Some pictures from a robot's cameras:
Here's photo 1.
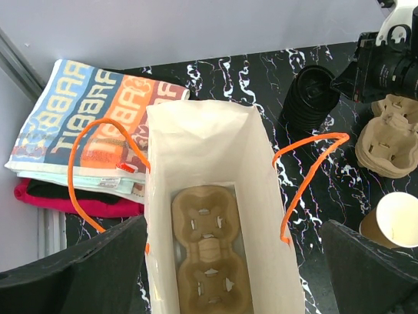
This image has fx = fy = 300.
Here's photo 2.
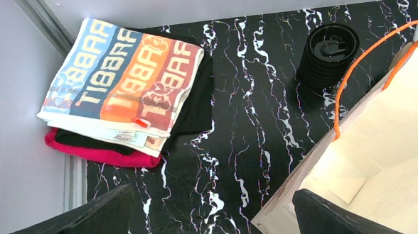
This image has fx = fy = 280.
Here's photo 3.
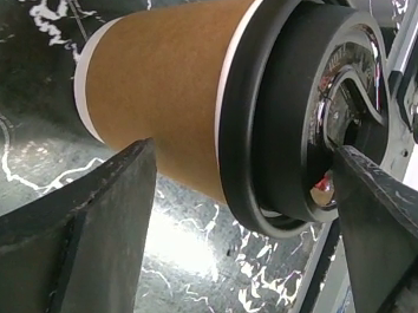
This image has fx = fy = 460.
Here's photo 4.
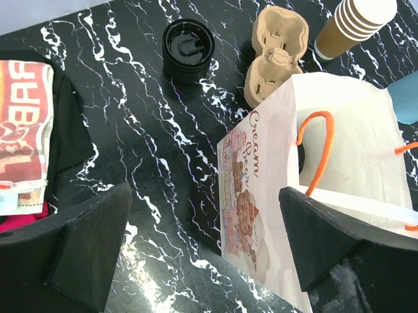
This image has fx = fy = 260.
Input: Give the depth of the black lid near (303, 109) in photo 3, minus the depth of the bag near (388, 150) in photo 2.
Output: -0.286 m
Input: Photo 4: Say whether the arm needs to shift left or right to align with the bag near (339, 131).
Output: right
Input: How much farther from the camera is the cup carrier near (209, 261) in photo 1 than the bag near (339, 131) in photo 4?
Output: 0.144 m
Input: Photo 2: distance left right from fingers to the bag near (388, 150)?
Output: 0.253 m to the right
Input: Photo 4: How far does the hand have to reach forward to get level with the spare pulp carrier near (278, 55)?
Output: 0.372 m
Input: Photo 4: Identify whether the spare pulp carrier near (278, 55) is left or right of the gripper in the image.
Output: right
